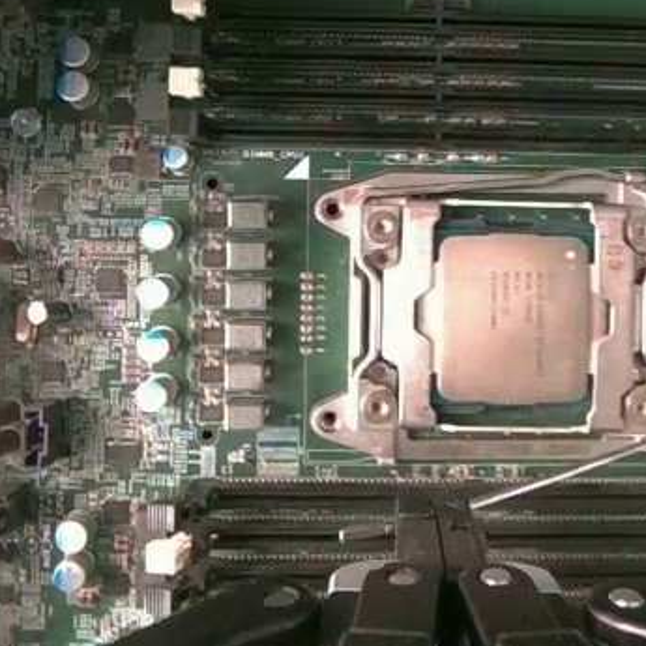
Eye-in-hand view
| the cpu physical width | 4.4 cm |
| the closed cover observed depth | 19.4 cm |
| camera depth of the cpu | 19.0 cm |
